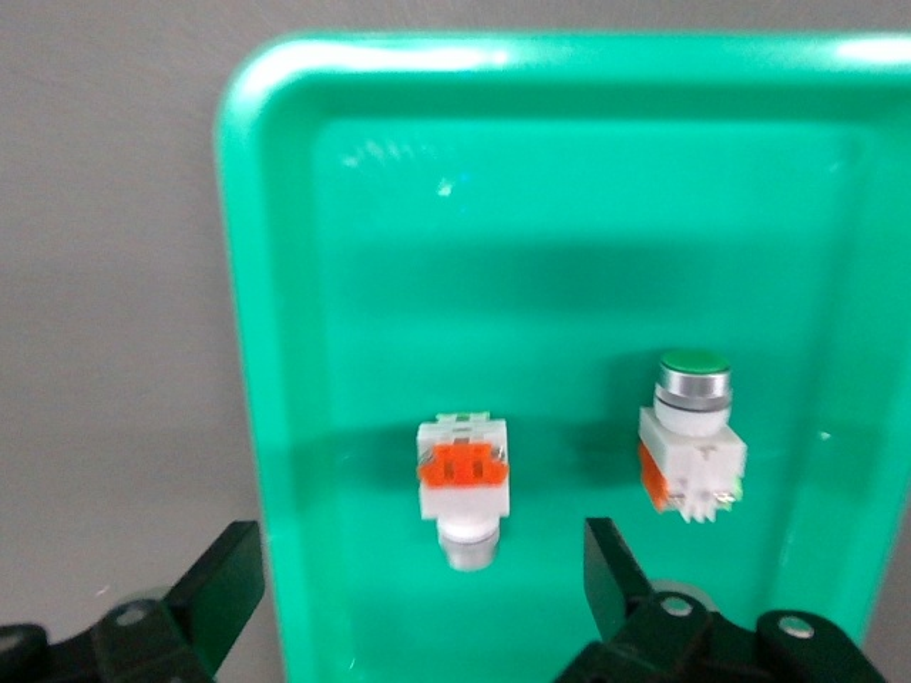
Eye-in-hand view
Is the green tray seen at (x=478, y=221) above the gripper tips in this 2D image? Yes.
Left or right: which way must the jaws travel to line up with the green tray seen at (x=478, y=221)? Right!
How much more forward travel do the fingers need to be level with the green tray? About 6.3 centimeters.
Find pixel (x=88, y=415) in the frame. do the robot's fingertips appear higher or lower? The robot's fingertips are lower in the frame.
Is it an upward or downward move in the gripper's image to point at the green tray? Head up to aim at the green tray.
